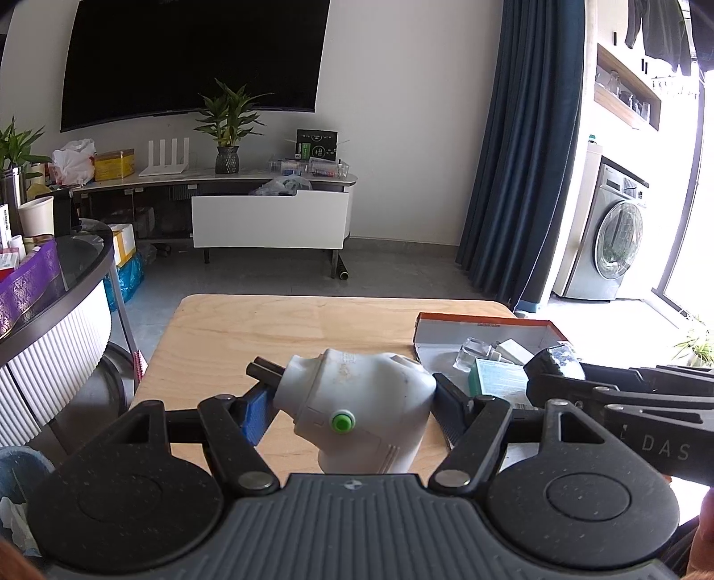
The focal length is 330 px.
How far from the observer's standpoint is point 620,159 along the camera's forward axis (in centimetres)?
122.1

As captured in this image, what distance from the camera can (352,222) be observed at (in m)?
1.670

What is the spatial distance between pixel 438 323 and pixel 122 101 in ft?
5.380

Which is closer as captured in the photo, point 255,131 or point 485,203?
point 255,131

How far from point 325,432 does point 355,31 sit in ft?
5.476

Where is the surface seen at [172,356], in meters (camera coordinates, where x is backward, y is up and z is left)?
(-0.351, -0.062, 0.214)

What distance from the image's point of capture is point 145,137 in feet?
3.902

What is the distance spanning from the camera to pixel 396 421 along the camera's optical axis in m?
0.115

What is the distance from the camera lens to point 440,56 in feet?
4.131

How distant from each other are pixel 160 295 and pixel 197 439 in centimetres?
128.7

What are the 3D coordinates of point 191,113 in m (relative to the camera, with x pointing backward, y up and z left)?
(-1.193, 0.863, 0.732)

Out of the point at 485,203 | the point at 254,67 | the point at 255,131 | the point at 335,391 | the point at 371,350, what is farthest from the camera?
the point at 485,203

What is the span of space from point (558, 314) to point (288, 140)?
1551 mm

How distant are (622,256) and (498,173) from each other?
0.993 meters

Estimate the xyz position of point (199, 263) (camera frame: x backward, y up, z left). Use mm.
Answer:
(-1419, 192, 710)

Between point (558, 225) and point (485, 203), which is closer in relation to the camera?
point (558, 225)

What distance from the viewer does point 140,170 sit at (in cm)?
124.9

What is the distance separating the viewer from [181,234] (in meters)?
1.279

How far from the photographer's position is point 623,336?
1.348 meters

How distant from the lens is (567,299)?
1.611 meters

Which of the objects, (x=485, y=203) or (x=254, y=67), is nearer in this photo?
(x=254, y=67)

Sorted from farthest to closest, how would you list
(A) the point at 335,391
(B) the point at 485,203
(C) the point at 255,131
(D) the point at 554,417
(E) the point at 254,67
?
(B) the point at 485,203, (C) the point at 255,131, (E) the point at 254,67, (A) the point at 335,391, (D) the point at 554,417

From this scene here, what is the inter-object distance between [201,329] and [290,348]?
127 mm
